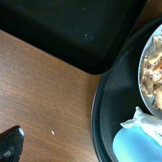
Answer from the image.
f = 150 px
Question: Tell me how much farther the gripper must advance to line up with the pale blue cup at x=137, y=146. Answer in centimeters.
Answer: 7.4 cm more.

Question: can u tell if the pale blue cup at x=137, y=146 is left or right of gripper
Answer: right

